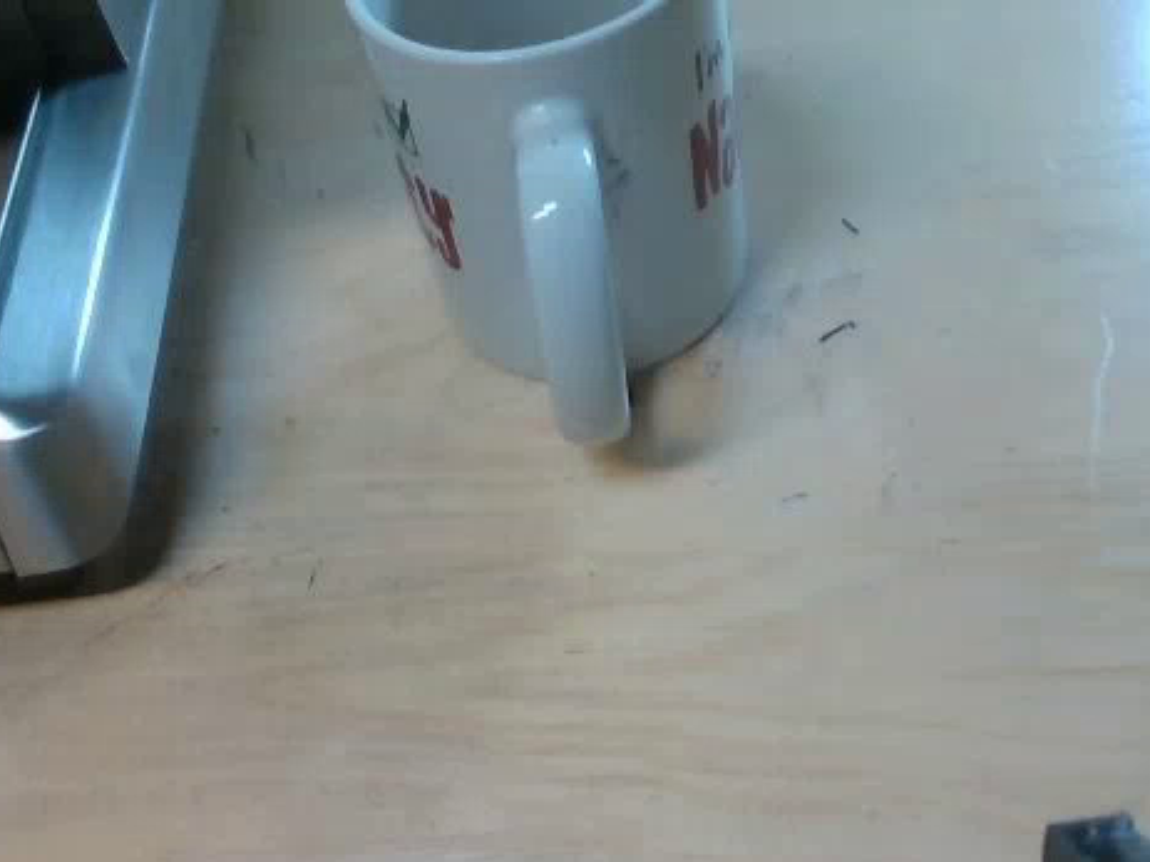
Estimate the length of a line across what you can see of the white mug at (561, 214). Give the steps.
Physical size ≈ 7.7 cm
Endpoints: (422, 226), (743, 199)
Size in the image = √((743 - 422)² + (226 - 199)²) = 322 px
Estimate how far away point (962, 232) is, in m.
0.385
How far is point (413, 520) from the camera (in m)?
0.363
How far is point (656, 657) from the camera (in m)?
0.329
